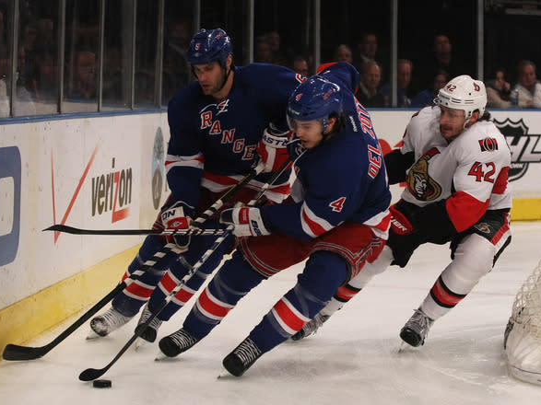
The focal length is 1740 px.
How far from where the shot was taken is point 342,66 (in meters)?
5.94

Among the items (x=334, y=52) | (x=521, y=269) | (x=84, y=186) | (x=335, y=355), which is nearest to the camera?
(x=335, y=355)

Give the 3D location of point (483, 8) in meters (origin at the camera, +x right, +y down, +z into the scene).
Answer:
(1.61, -1.47, 13.15)

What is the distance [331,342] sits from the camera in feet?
20.4

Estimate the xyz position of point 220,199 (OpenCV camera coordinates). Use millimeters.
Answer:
(-164, -11, 5732)

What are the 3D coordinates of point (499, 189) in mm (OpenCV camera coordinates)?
(805, -47, 6108)

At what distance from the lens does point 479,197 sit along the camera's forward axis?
5.77 metres

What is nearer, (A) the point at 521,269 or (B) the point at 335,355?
(B) the point at 335,355

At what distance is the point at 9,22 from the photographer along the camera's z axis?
19.7ft

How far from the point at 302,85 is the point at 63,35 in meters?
2.38

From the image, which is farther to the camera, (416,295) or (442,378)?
(416,295)

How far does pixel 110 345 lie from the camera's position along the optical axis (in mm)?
5996

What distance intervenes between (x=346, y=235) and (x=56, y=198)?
1.56 meters

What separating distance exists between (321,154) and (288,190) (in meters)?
1.35

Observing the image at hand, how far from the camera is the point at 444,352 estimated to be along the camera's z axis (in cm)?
600

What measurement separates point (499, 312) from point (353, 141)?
95.3 inches

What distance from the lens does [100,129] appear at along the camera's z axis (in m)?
7.63

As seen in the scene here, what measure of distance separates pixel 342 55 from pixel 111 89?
13.7ft

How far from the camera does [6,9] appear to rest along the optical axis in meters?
5.95

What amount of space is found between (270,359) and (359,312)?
1510 mm

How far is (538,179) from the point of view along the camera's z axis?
12770mm

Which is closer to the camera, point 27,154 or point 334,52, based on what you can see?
point 27,154

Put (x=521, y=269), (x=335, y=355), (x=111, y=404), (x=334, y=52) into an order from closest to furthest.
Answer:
(x=111, y=404) < (x=335, y=355) < (x=521, y=269) < (x=334, y=52)
